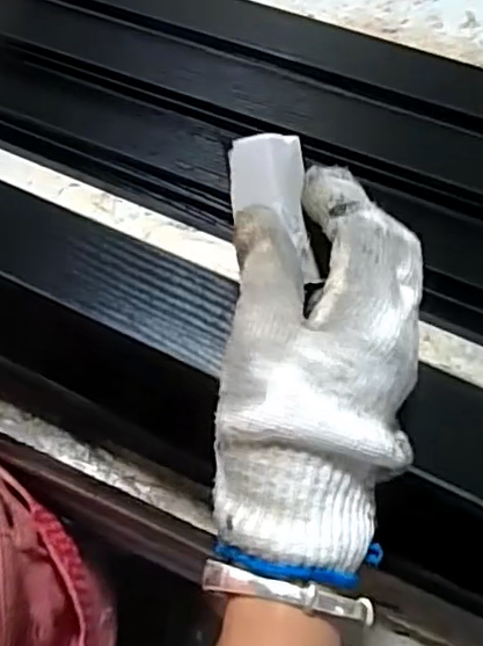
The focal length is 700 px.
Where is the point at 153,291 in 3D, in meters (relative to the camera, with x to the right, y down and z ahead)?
(-0.047, -0.018, 0.368)

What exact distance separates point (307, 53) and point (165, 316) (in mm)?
326

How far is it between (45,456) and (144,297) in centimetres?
19.3

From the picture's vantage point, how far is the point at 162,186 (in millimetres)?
570

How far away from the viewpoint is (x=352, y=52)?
0.580 m

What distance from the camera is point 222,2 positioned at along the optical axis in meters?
0.598

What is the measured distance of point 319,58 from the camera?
57.7 centimetres

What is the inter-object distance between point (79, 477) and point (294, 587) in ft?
0.865

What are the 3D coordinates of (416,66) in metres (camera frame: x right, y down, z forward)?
(0.146, -0.218, 0.580)

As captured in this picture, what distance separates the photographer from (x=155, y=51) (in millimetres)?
587

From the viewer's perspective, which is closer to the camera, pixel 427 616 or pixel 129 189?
pixel 427 616

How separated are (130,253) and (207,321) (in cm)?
5.8

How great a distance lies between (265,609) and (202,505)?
0.220m

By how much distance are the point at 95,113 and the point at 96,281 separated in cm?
28.3

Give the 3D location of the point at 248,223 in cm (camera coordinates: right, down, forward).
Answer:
(0.2, -4.4, 30.1)

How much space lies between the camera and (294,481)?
0.903ft

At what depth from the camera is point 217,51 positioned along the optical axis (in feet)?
1.920

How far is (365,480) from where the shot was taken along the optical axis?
0.962 feet

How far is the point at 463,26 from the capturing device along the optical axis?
0.715 m

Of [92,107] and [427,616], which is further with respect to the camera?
[92,107]
